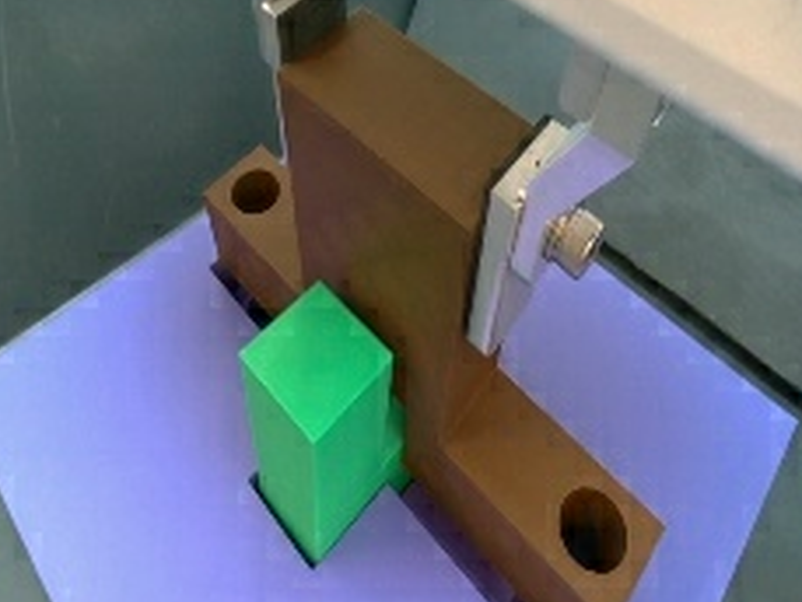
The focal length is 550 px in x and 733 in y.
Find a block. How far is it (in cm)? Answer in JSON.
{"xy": [316, 383], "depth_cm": 14.3}
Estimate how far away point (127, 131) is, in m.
0.29
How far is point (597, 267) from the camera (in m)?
0.25
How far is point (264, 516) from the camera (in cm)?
18.2
